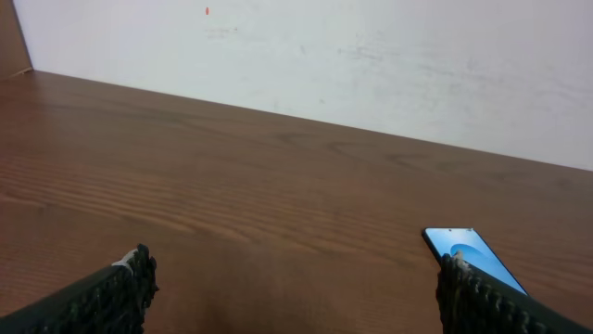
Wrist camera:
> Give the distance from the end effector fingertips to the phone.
About 32.1 cm
